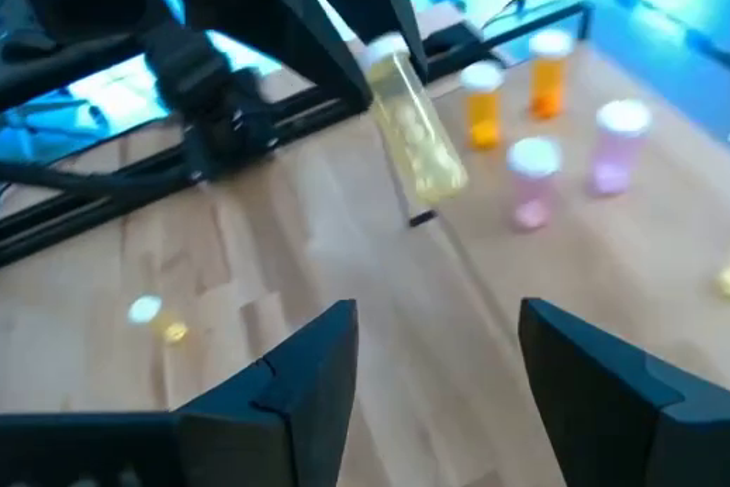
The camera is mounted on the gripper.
**From the camera's viewpoint, would 'go left of the pale yellow bottle at x=386, y=54' be a good hint for finding the pink bottle at x=623, y=117?**
no

**From the camera's view, which of the two is not the leftmost: the pink bottle at x=623, y=117 or the pale yellow bottle at x=386, y=54?**
the pink bottle

